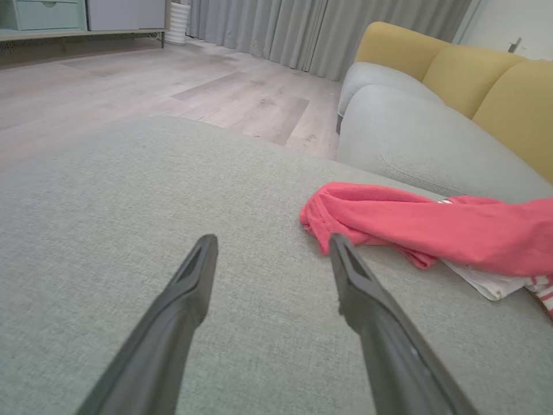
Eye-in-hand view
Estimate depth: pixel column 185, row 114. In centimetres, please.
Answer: ~146.8 centimeters
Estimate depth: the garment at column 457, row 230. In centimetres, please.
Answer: ~26.1 centimeters
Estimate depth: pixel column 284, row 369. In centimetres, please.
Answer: ~16.8 centimeters
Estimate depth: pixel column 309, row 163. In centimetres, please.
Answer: ~40.9 centimeters
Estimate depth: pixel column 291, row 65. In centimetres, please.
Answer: ~353.3 centimeters
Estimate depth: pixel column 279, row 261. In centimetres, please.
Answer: ~23.3 centimeters
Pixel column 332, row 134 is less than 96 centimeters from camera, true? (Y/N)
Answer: N
